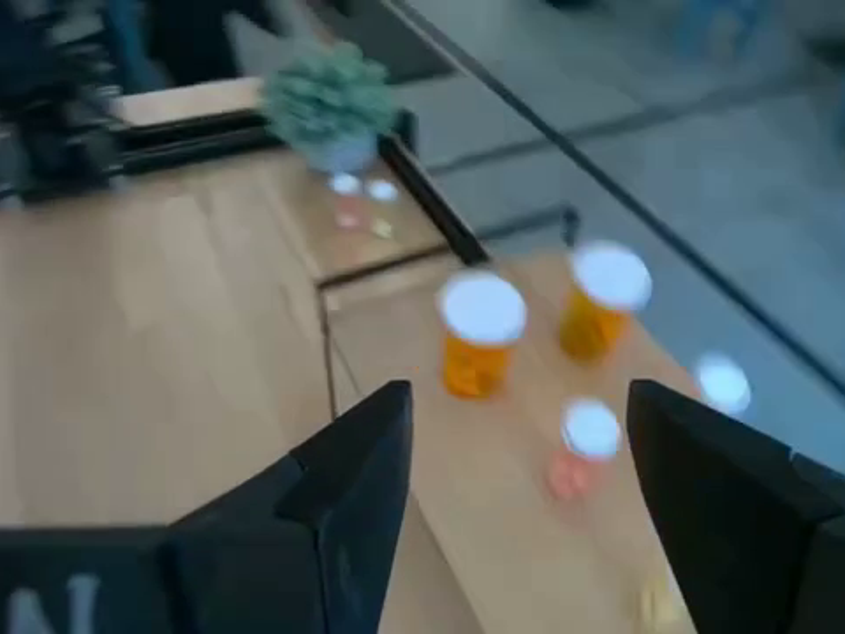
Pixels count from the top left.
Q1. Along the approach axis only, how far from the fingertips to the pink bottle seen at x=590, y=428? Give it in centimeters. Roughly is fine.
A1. 14cm

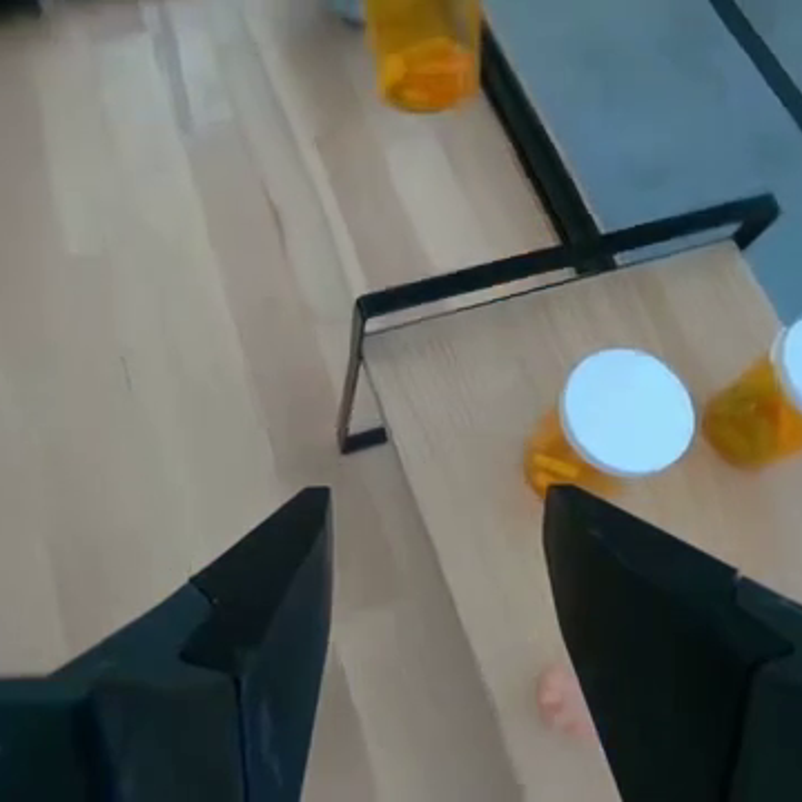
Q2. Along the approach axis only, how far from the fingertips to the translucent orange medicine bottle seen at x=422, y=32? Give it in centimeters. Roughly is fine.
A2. 18cm

